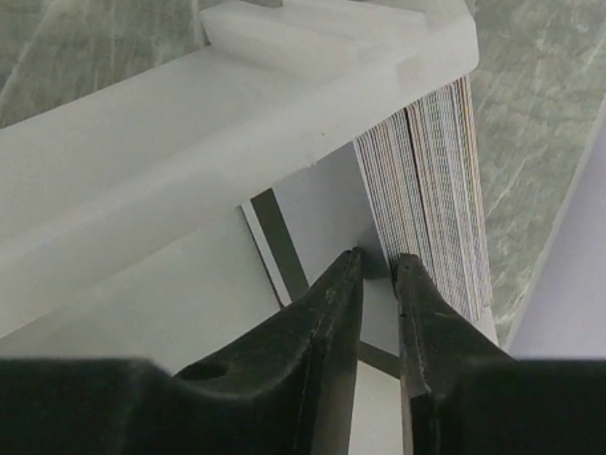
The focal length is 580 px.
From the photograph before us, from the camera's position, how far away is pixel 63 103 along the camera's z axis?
147 millimetres

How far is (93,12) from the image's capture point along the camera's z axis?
5.58 inches

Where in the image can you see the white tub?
(158, 139)

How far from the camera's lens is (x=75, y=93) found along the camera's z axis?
0.482ft

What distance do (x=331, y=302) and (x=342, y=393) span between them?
1.6cm

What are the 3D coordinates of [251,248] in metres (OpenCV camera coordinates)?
(-0.015, 0.006, 0.192)

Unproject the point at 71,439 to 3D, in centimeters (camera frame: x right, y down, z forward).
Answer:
(-1.2, 1.1, 3.4)

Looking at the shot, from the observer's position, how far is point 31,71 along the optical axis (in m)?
0.14

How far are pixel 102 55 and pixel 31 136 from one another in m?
0.03

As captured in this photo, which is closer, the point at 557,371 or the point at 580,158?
the point at 557,371

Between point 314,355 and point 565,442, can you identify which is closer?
point 565,442

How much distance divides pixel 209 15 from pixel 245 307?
0.10m

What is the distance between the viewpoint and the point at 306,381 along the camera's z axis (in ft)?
0.24

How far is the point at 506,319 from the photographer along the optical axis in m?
0.30

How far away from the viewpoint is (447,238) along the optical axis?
151mm

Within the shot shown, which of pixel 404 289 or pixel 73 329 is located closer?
pixel 404 289

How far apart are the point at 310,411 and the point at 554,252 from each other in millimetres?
319

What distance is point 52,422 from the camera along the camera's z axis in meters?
0.03
